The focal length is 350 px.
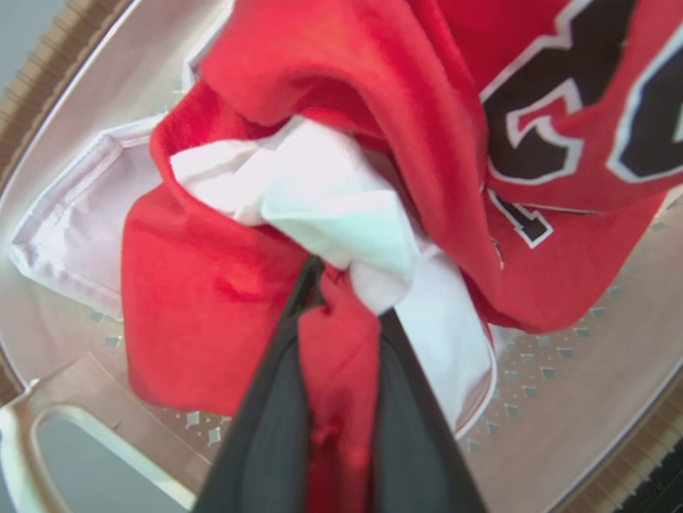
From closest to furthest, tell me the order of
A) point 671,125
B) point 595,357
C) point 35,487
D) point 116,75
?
point 671,125 → point 35,487 → point 116,75 → point 595,357

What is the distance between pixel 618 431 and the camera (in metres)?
0.134

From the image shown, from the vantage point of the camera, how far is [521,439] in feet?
0.531

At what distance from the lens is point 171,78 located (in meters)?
0.134

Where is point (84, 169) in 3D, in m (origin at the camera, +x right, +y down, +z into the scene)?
(-0.096, -0.032, 0.124)

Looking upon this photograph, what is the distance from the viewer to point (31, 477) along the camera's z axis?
0.305 ft

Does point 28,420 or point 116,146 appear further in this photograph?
point 116,146

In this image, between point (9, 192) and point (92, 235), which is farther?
point (92, 235)

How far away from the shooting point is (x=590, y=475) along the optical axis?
0.432 feet

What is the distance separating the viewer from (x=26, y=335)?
0.116 metres

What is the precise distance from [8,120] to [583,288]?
0.208m

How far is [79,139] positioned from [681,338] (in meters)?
0.241

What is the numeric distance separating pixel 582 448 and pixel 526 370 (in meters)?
0.046

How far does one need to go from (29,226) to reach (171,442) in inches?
3.88

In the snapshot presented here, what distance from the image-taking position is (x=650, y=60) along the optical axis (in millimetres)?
61

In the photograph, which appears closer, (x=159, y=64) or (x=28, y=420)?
(x=28, y=420)

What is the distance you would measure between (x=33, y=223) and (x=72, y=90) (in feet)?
0.160

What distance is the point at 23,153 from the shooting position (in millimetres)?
104

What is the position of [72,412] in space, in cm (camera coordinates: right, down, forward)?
(-9.4, 5.5, 11.8)

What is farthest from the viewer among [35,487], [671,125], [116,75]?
[116,75]

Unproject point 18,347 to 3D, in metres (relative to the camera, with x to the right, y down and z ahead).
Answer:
(-0.111, 0.031, 0.113)

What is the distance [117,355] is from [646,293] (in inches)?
9.35

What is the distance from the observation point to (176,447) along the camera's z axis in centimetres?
14.1
